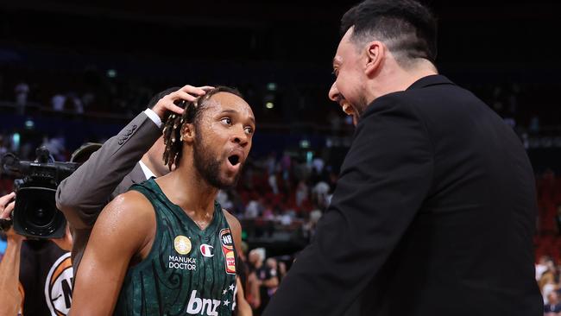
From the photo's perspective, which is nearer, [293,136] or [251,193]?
[251,193]

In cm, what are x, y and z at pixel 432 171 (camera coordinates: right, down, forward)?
(32, 3, 156)

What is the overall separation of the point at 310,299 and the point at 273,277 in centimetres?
790

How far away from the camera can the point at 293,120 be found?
2283 centimetres

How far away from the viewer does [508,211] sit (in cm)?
160

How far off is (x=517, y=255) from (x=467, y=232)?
129mm

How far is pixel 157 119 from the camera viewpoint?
8.10ft

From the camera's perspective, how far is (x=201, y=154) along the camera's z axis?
2529 mm

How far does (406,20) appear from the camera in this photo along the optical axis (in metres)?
1.83

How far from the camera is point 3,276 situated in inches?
131

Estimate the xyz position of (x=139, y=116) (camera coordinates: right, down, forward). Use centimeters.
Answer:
(-47, -14, 248)

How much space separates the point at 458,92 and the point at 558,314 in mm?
6749

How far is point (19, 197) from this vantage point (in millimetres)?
2955

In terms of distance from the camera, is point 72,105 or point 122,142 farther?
point 72,105

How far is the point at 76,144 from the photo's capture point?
19.2 m

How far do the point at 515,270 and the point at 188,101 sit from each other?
133 cm

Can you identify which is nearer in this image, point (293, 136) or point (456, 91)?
point (456, 91)

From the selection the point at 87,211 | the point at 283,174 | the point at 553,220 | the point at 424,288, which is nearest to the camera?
the point at 424,288

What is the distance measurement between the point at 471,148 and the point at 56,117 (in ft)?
59.8

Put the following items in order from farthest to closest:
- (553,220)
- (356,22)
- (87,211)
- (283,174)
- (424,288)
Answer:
(283,174) > (553,220) > (87,211) > (356,22) > (424,288)

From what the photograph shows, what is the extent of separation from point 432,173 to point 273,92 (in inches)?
849

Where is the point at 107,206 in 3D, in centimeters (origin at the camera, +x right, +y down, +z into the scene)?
(-54, 15, 232)

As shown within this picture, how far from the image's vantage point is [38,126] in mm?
18328
